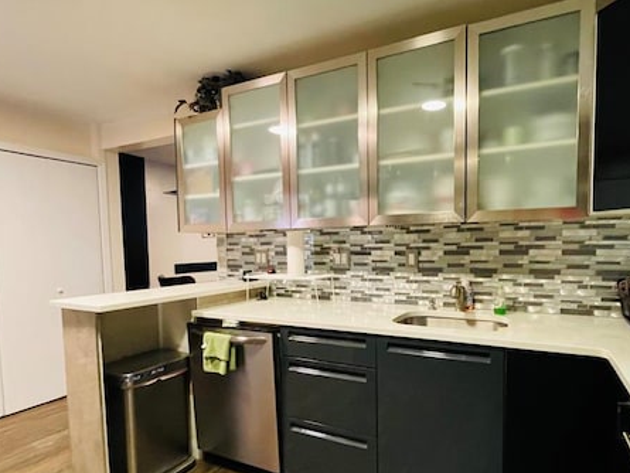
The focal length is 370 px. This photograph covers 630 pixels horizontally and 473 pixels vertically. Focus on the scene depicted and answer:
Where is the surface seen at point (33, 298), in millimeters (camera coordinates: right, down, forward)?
(-2193, 516, 3285)

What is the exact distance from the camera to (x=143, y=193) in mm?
4229

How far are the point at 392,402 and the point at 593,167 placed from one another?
129 centimetres

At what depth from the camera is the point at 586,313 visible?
1638 mm

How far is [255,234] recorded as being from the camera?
2.86 meters

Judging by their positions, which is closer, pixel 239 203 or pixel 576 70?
pixel 576 70

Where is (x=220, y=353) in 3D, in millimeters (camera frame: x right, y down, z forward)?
(-476, 618, 1985)

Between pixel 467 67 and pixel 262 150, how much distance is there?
1.27 m

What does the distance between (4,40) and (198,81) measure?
967 mm

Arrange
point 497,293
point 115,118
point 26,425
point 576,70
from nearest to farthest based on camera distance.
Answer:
point 576,70, point 497,293, point 26,425, point 115,118

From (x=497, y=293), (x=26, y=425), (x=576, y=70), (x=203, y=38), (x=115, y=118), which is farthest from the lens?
(x=115, y=118)

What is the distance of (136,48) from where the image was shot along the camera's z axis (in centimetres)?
238

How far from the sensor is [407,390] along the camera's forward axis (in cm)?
153

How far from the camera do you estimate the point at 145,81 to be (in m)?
2.83

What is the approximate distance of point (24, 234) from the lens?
327cm

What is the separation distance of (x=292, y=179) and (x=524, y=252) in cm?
134

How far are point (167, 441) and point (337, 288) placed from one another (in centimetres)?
130

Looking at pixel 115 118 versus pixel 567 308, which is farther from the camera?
pixel 115 118

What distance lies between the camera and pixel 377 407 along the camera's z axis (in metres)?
1.60

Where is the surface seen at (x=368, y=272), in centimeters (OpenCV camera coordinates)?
(36, 24, 232)

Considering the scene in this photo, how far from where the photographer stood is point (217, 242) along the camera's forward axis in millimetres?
3064

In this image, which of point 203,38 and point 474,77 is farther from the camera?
point 203,38

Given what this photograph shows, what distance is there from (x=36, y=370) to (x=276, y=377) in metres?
2.48
